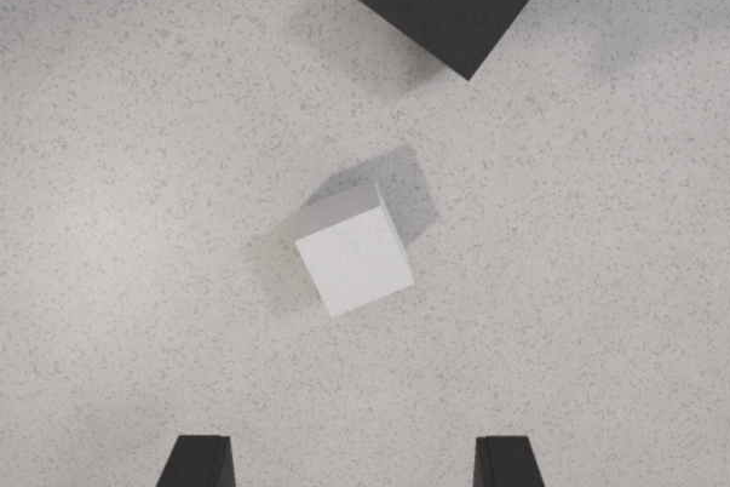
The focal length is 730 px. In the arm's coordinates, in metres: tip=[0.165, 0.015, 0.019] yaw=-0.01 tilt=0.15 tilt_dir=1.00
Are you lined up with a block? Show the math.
Block: pixel (352, 248)
Spot straight below the gripper: (340, 257)
Gap right in the image ≈ 0.004 m
Gap up in the image ≈ 0.002 m
Image right, in the arm's axes = (cos(yaw), sin(yaw)) = (cos(-0.01), sin(-0.01)) = (1.000, -0.010)
Image up, in the arm's axes = (-sin(yaw), cos(yaw)) = (0.010, 1.000)
Move = gap right × image right + gap up × image up = 0.004 × (1.000, -0.010) + 0.002 × (0.010, 1.000) = (0.004, 0.002) m
New position = tip + move = (0.165, 0.015) + (0.004, 0.002) = (0.169, 0.017) m
Distance to move = √(0.004² + 0.002²) = 0.004 m
Lined up (within 0.02 m)? 0.004 < 0.02, so yes
